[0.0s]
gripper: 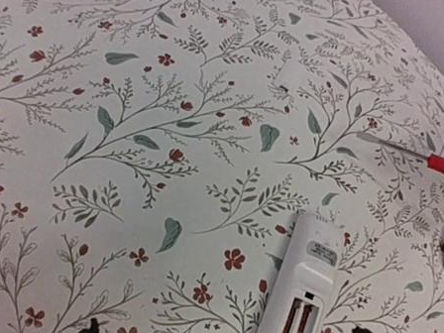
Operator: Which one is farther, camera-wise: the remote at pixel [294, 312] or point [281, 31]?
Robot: point [281, 31]
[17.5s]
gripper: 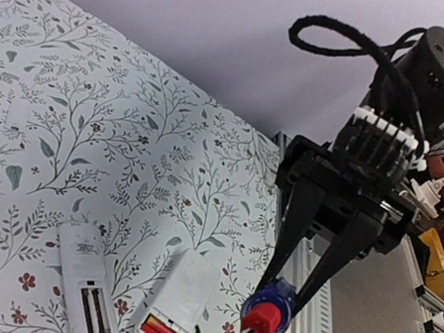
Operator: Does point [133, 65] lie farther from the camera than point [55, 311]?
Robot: yes
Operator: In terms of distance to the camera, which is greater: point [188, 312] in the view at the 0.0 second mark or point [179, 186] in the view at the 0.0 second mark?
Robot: point [179, 186] in the view at the 0.0 second mark
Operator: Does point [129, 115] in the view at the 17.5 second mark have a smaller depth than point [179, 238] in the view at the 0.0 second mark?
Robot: no
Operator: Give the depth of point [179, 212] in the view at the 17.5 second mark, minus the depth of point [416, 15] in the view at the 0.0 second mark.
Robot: -12.1 cm
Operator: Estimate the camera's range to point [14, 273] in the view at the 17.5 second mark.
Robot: 25.8 cm
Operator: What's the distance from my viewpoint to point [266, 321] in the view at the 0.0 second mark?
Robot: 21.0 cm
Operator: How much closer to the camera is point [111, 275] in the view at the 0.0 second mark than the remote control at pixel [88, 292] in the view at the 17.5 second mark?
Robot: 6.7 cm
